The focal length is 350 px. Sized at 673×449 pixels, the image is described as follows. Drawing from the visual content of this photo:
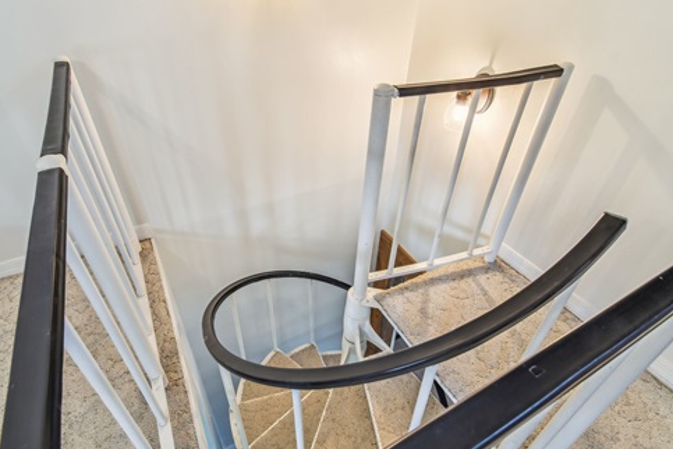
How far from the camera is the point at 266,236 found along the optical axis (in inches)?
94.3

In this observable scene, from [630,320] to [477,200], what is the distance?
161 centimetres

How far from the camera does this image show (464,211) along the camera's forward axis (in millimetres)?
2200

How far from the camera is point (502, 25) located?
1.70m

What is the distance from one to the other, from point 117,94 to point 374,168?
1244 mm

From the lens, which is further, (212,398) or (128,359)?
(212,398)

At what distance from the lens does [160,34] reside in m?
1.51

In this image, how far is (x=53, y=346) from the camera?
40cm

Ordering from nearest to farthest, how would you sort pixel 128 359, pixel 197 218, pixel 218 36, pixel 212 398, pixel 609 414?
pixel 128 359
pixel 609 414
pixel 218 36
pixel 197 218
pixel 212 398

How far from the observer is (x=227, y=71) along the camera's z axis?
5.67ft

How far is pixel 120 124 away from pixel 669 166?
226cm

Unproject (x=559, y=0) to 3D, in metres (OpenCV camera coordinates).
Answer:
(0.90, -0.91, 1.46)

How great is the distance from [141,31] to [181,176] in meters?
0.72

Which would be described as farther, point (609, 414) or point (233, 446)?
point (233, 446)

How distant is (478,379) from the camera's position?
149 cm

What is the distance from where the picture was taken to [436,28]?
1964mm

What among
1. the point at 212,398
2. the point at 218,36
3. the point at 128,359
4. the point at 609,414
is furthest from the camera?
the point at 212,398

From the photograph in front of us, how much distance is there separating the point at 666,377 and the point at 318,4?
225 cm

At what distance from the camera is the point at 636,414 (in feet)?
4.54

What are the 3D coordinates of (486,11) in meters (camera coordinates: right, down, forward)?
(0.73, -1.04, 1.74)

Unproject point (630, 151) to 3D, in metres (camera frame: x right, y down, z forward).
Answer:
(1.11, -0.28, 1.39)

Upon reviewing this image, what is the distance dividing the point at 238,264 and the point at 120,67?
1.37 metres

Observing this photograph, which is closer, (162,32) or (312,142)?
(162,32)
